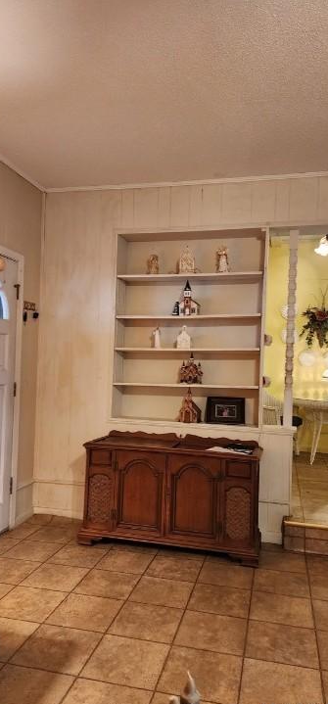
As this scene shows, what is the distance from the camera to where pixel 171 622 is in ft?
8.01

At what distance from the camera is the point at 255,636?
2343 mm

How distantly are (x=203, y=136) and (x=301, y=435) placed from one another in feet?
14.6

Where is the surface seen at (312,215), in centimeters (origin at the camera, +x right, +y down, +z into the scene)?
(117, -107, 361)

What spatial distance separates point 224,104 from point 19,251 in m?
2.00

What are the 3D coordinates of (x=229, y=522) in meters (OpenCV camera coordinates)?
(0.47, 1.21, 3.24)

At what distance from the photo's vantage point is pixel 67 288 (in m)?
4.11

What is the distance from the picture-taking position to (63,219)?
4149 mm

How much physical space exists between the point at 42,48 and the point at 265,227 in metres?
2.04

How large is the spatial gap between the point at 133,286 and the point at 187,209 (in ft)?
2.77

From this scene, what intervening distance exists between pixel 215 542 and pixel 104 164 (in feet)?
9.75

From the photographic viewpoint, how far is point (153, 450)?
3.38 m

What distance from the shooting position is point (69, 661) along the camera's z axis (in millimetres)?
2095

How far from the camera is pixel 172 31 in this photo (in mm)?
2130

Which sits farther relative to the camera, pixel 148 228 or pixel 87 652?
pixel 148 228

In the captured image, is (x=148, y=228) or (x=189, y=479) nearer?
(x=189, y=479)

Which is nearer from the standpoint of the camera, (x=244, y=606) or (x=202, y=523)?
(x=244, y=606)

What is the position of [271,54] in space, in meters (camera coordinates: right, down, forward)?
(0.53, -1.46, 2.26)

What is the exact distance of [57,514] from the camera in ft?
13.4

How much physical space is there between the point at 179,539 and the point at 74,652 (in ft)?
4.20

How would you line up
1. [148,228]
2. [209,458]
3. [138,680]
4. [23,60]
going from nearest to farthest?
[138,680], [23,60], [209,458], [148,228]

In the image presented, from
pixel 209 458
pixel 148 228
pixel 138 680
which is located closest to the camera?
pixel 138 680

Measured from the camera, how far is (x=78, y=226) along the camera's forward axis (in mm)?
4108
